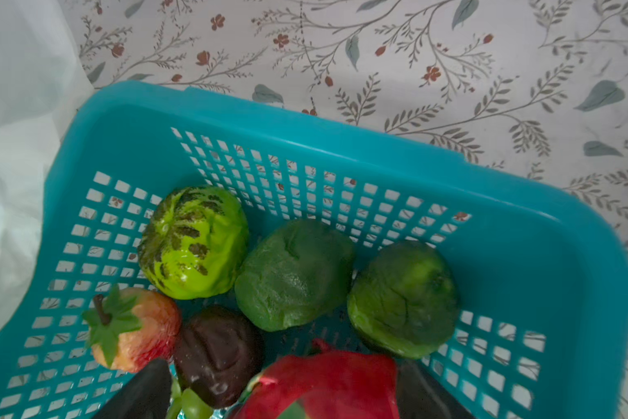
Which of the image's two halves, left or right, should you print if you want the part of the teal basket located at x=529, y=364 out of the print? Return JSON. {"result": "left"}
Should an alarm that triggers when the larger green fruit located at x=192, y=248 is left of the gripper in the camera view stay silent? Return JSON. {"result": "no"}
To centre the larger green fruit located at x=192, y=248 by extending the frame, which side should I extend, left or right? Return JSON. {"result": "left"}
